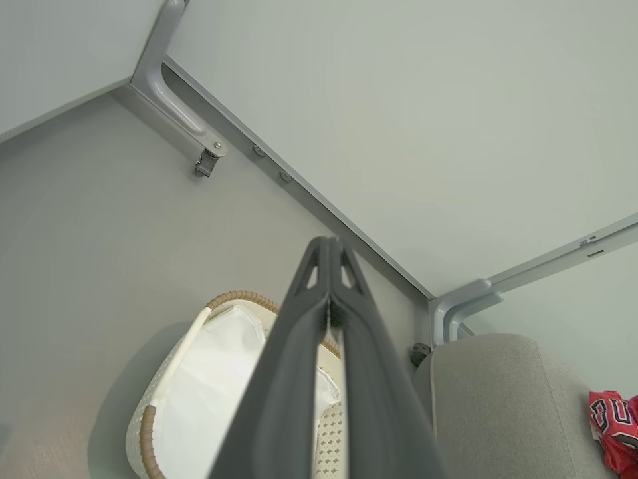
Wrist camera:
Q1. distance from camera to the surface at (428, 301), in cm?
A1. 103.0cm

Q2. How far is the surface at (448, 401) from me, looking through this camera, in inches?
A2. 25.7in

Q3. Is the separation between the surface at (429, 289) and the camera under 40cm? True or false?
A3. false

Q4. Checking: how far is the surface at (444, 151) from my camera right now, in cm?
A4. 73.5cm

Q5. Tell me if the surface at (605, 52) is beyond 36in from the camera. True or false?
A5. false

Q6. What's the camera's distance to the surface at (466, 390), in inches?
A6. 25.2in

